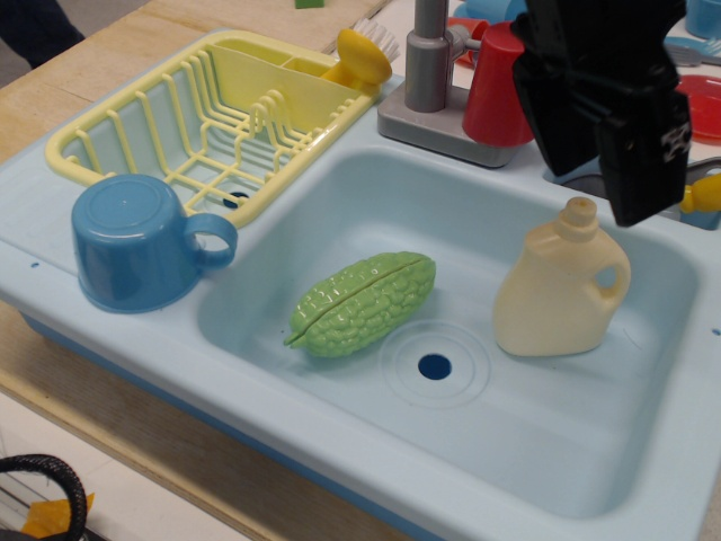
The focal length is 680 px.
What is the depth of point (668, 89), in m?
0.214
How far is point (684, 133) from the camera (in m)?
0.226
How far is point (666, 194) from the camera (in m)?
0.264
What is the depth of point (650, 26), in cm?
24.3
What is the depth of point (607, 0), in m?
0.234
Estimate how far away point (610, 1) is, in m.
0.234
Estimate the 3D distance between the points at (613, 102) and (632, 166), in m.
0.028
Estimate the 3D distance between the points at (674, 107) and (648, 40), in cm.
2.6
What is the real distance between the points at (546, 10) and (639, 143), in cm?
5.6
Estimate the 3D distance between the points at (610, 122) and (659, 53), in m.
0.026
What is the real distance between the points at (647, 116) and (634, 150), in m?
0.012
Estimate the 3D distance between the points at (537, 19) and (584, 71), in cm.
2.7
